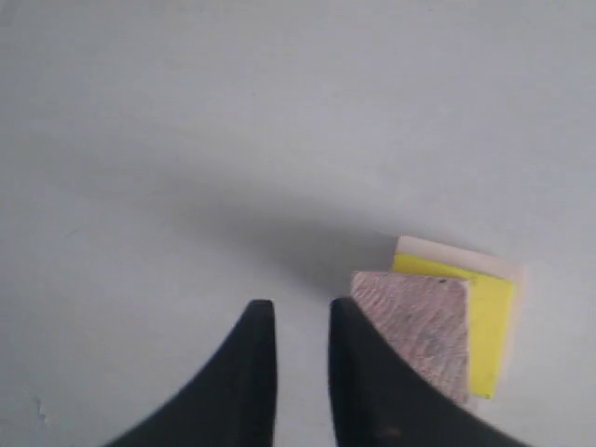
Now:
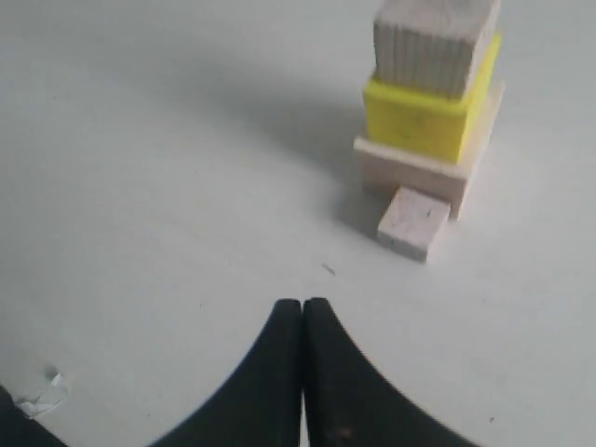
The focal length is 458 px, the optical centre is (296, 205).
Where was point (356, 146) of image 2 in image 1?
hidden
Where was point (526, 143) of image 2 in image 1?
[545, 271]
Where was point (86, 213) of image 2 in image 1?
[125, 369]
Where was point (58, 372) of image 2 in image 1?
out of view
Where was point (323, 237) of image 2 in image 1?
hidden
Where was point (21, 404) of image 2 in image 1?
out of view
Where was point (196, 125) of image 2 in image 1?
[203, 264]
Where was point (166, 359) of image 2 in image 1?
out of view
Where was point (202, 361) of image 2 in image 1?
out of view
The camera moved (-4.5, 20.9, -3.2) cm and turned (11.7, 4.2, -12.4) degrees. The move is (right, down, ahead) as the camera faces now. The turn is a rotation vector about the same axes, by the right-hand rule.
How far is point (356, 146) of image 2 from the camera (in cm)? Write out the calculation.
Same point in image 1: hidden, so can't triangulate
Estimated depth ~ 32.3 cm
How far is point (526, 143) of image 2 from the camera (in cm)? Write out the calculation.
Same point in image 1: (545, 271)
Lens distortion: small
With the camera's turn undone = (545, 271) rotated by (-11.7, -4.2, 12.4) degrees = (487, 417)
Disparity in y = 417 - 143 = 274 px
Pixels from centre = 417 - 205 = 212 px
Depth = (focal length * move down - pixels from centre * move ahead) / disparity = (458 * 20.9 - 212 * (-3.2)) / 274 = (9572.2 - (-678.4)) / 274 = 10250.6 / 274 = 37.4 cm
